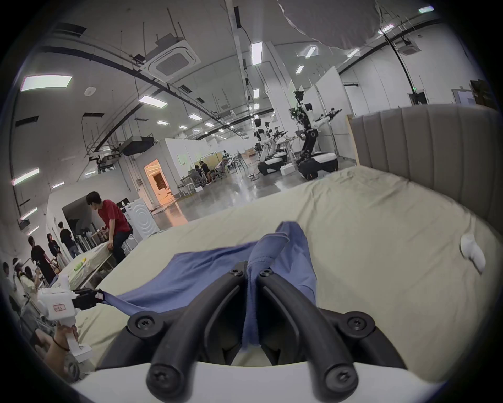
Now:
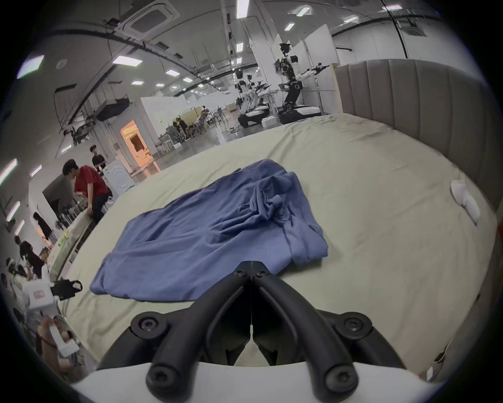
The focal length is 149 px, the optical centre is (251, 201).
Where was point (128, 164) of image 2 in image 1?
[150, 201]
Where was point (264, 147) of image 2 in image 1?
[289, 215]
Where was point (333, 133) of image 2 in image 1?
[352, 196]
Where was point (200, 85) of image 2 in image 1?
[220, 130]
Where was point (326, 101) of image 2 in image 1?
[341, 144]
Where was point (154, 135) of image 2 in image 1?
[176, 176]
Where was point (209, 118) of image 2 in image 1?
[229, 162]
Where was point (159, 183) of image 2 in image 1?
[184, 238]
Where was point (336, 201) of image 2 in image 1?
[353, 284]
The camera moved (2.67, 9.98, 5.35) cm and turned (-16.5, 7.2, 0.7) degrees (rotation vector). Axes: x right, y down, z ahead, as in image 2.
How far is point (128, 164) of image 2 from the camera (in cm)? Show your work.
Same point in image 1: (150, 201)
Lens distortion: too large to triangulate
Depth ≈ 580.6 cm
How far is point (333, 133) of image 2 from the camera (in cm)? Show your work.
Same point in image 1: (352, 196)
Lens distortion: too large to triangulate
Depth ≈ 54.1 cm
